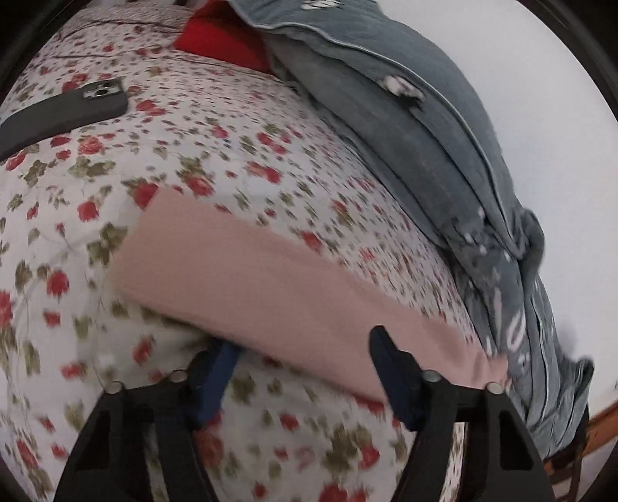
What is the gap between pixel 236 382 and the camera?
97 millimetres

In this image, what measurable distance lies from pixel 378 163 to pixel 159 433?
434 mm

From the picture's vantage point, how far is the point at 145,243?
99mm

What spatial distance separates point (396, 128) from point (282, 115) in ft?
0.58

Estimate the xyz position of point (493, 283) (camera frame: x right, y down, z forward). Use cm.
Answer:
(34.5, 2.7, 33.4)

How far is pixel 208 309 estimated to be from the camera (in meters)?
0.11

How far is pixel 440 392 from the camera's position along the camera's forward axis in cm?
6.6

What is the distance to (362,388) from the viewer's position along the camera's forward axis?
0.462ft

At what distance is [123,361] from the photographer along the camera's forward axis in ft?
0.23

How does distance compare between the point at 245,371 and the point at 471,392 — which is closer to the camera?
the point at 471,392

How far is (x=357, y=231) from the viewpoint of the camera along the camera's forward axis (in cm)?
24.2

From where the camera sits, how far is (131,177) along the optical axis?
109 millimetres

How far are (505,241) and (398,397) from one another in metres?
0.44

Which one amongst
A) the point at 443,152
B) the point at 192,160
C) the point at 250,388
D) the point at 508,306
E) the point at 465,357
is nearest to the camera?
the point at 250,388

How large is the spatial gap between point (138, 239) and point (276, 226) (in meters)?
0.10

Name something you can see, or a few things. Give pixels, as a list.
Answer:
- dark phone [62,116]
- red cushion [220,39]

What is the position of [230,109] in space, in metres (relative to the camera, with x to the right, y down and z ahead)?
(-0.087, -0.185, 0.222)

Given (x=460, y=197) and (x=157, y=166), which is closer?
(x=157, y=166)
